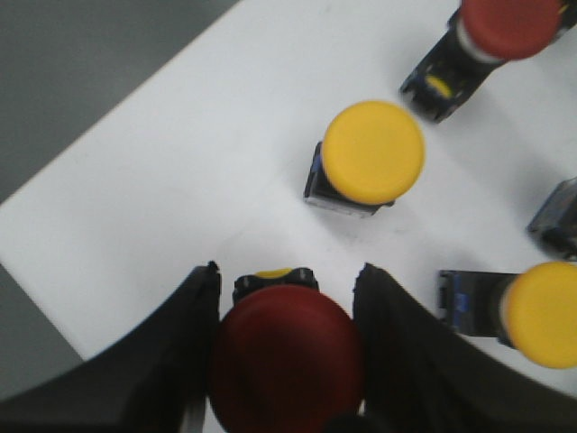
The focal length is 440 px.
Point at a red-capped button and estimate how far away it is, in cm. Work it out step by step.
Pixel: (509, 29)
Edges: (466, 29), (557, 29)
Apparent size = 557 - 466 = 91 px
Real size ≈ 3.5 cm
Depth = focal length * real size / apparent size = 440 * 3.5 / 91 = 16.9 cm
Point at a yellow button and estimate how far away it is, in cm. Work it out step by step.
Pixel: (373, 143)
Edges: (321, 152), (424, 152)
Apparent size = 424 - 321 = 103 px
Real size ≈ 3.8 cm
Depth = focal length * real size / apparent size = 440 * 3.8 / 103 = 16.2 cm
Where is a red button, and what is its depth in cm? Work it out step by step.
Pixel: (285, 372)
Edges: (212, 359), (361, 359)
Apparent size = 361 - 212 = 149 px
Real size ≈ 3.5 cm
Depth = focal length * real size / apparent size = 440 * 3.5 / 149 = 10.3 cm
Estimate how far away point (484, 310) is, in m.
0.192
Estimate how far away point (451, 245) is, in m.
0.234
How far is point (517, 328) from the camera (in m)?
0.157
